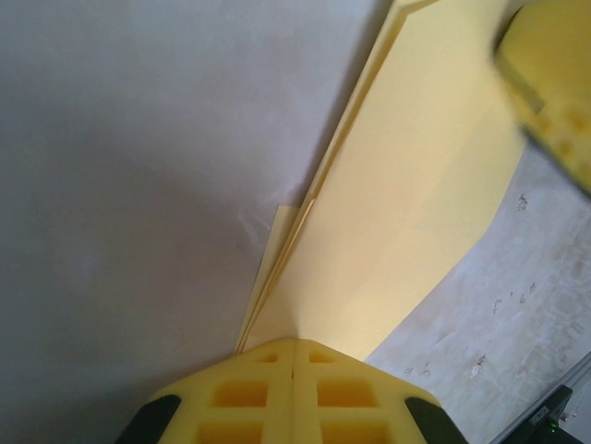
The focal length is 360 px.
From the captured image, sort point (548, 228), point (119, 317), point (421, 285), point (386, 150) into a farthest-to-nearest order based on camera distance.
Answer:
point (548, 228)
point (421, 285)
point (386, 150)
point (119, 317)

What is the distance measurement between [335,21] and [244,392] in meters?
0.074

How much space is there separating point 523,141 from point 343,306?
0.312ft

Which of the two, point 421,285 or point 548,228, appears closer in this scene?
point 421,285

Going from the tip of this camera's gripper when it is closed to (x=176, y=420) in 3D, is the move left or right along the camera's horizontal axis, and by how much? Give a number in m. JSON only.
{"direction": "left", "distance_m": 0.019}

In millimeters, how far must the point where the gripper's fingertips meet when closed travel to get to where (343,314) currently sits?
19

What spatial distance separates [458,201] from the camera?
120 millimetres

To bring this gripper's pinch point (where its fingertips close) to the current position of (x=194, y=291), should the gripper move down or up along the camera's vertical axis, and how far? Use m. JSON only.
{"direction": "up", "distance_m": 0.021}

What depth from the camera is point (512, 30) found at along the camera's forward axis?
9.6 centimetres

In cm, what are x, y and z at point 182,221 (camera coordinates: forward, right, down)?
(6.3, -1.9, -0.1)

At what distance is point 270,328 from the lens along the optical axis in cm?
8.6

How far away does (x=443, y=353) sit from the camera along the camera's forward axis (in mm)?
159

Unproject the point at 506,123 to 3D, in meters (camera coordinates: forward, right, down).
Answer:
(0.120, 0.073, -0.034)

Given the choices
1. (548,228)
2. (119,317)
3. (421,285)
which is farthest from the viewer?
(548,228)

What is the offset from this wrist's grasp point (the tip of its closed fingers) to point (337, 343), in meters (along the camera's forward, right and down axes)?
(0.012, 0.013, 0.000)

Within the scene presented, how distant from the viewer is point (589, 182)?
117 mm

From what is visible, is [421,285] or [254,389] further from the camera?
[421,285]

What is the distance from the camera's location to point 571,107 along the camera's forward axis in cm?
9.0

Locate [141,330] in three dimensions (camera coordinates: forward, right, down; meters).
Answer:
(0.066, -0.027, 0.019)

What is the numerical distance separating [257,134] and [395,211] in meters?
0.050

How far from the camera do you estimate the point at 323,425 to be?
0.187ft

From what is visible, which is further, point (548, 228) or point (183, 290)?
point (548, 228)

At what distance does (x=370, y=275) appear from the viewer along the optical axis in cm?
10.4

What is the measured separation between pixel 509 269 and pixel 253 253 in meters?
0.149

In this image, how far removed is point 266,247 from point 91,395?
42mm

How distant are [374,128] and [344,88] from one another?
0.013 meters

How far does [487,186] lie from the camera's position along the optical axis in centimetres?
12.8
